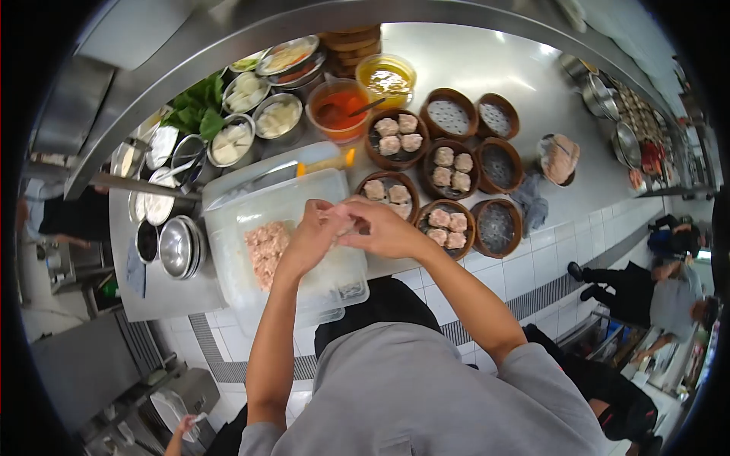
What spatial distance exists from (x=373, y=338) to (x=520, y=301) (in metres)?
1.55

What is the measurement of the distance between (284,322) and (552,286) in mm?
1962

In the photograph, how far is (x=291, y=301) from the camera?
1.088ft

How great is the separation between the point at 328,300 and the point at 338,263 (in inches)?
3.60

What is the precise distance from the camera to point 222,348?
134.4 centimetres

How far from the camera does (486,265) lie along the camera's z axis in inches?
55.73

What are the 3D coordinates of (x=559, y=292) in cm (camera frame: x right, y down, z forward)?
(156.3, 41.1, 146.2)

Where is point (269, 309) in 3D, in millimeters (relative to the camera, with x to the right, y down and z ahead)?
(-154, 99, 317)

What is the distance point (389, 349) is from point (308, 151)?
1.525 feet

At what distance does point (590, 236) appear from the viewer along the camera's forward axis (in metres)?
1.42

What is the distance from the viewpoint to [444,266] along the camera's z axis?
0.34 meters

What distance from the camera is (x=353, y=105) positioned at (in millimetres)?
499

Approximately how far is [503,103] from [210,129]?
0.77 meters

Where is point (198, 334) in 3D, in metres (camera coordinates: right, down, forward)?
(-1.337, 0.703, 1.334)

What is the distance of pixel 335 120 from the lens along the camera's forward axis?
0.51m

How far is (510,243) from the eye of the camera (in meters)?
0.53

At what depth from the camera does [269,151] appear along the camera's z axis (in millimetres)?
537

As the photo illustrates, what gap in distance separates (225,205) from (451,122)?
1.974 feet
